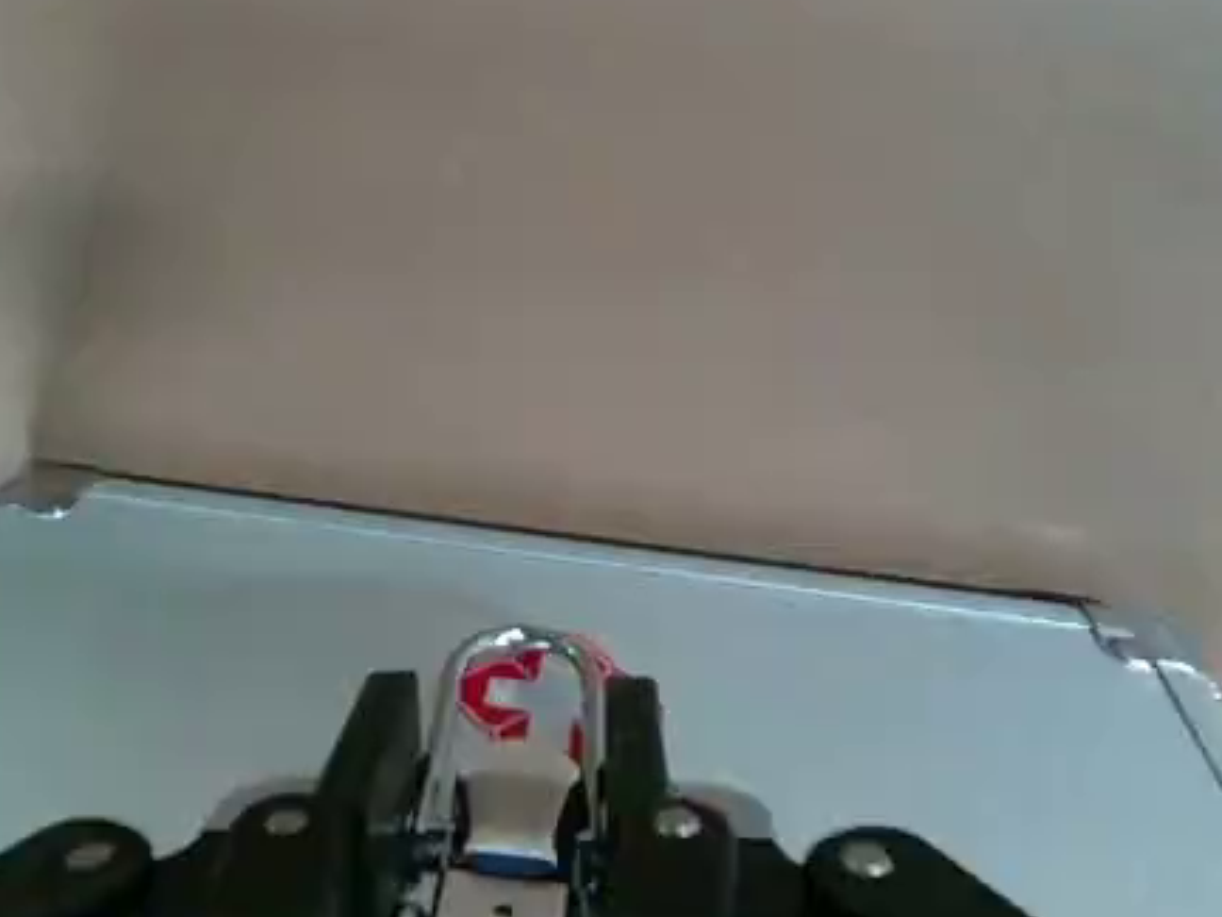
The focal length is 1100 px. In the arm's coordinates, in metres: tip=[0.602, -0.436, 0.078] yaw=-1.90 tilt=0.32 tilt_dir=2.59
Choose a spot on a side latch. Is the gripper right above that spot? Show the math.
Side latch: at (507, 909)
Where the gripper would land: (515, 733)
Offset right in the image ~ 0.002 m
Offset up in the image ~ -0.003 m
Image right, in the arm's axes = (cos(yaw), sin(yaw)) = (cos(-1.90), sin(-1.90)) = (-0.323, -0.946)
Image up, in the arm's axes = (-sin(yaw), cos(yaw)) = (0.946, -0.323)
Move = offset right * image right + offset up * image up = 0.002 * (-0.323, -0.946) + (-0.003) * (0.946, -0.323) = (-0.003, -0.001) m
Target = tip + move = (0.602, -0.436) + (-0.003, -0.001) = (0.599, -0.437) m
Length of the move = sqrt((-0.003)**2 + (-0.001)**2) = 0.003 m
Lined up (within 0.02 m)? 0.003 < 0.02, so yes
